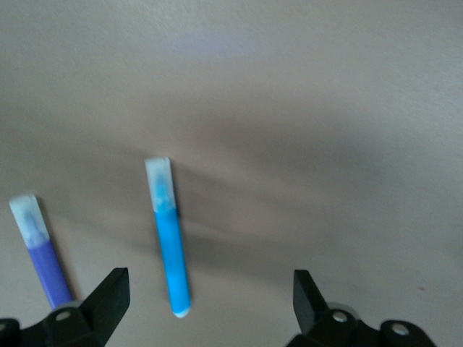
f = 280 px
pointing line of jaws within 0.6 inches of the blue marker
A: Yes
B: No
B
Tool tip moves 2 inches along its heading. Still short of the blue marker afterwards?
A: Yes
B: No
B
